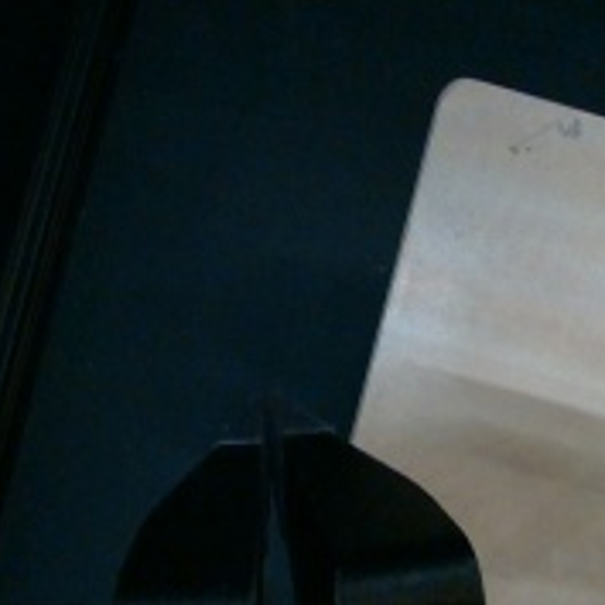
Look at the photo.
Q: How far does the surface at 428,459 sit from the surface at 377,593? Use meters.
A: 0.084 meters
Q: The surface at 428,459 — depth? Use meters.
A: 0.151 meters
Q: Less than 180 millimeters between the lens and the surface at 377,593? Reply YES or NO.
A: YES
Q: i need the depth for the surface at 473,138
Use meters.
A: 0.172 meters
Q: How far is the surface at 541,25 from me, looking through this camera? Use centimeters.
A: 31.3 centimeters
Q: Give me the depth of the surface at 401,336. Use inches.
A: 6.3 inches
